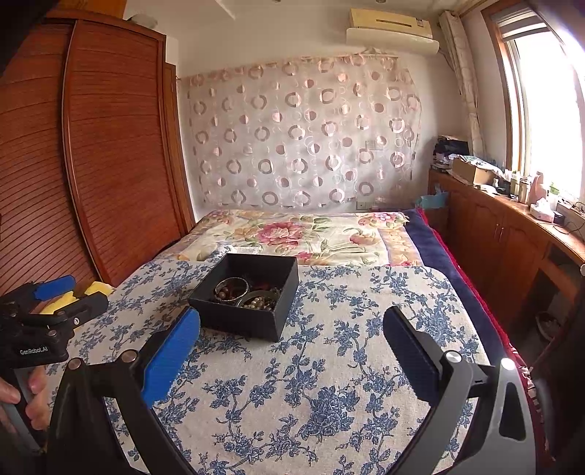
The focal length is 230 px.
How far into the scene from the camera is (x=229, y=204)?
2290mm

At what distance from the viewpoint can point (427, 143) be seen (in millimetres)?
1709

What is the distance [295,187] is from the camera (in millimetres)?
2128

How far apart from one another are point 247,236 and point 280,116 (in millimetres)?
1262

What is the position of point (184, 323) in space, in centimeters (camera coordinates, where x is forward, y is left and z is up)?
(9.3, 5.0, -3.6)

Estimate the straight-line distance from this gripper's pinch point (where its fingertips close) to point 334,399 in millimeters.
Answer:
148

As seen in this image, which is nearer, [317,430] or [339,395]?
[317,430]

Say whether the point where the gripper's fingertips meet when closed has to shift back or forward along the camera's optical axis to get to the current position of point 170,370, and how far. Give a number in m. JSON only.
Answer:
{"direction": "back", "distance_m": 0.057}

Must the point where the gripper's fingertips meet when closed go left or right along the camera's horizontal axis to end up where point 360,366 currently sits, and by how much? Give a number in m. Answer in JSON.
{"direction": "right", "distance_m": 0.080}

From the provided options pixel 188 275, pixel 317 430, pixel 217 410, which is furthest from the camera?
pixel 188 275

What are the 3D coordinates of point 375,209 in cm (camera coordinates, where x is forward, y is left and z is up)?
(207.2, -82.2, 36.2)

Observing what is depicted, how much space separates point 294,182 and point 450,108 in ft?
5.936

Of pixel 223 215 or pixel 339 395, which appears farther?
pixel 223 215

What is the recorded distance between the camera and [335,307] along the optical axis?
327mm

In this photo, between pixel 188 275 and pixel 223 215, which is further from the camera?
pixel 223 215

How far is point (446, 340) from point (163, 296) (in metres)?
0.478

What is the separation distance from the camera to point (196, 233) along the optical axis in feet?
4.165

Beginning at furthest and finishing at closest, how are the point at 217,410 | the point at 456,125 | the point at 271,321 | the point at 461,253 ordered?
the point at 456,125 → the point at 461,253 → the point at 271,321 → the point at 217,410

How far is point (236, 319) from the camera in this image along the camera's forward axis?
0.271 meters

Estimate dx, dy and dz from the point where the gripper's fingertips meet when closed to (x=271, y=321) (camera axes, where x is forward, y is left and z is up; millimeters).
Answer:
(128, 24, -52)

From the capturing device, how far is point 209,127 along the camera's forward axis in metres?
1.931

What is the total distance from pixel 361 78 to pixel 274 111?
87.8 cm

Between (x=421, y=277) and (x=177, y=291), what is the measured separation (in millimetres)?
457

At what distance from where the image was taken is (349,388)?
0.205 metres

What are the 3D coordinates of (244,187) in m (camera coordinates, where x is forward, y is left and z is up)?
(2.194, 0.474, 0.593)

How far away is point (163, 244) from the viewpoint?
119.8 cm

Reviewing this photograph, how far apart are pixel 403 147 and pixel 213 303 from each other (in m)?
2.126
